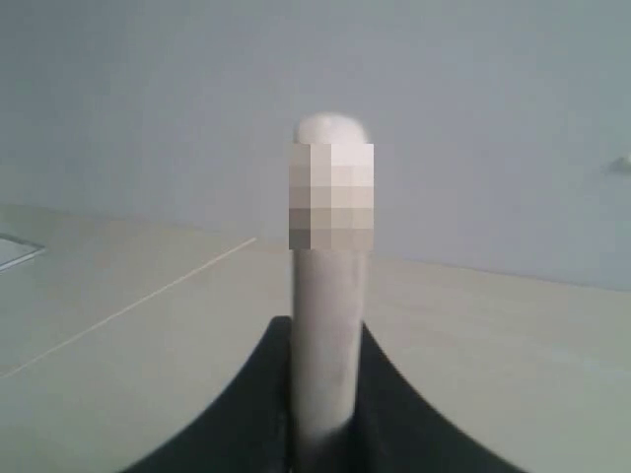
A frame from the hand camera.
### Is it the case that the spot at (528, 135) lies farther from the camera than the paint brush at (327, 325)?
Yes.

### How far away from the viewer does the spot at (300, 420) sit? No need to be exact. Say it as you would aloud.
Eighty-five millimetres.

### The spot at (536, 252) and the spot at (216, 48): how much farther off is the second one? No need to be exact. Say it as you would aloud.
One hundred ninety-seven millimetres.

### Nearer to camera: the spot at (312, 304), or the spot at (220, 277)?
The spot at (312, 304).

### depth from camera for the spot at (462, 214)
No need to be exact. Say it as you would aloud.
Five hundred thirty-nine millimetres.

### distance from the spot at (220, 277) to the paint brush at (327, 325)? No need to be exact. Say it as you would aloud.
Six hundred eighteen millimetres.

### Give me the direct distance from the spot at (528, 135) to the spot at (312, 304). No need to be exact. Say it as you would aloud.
Four hundred forty-three millimetres.

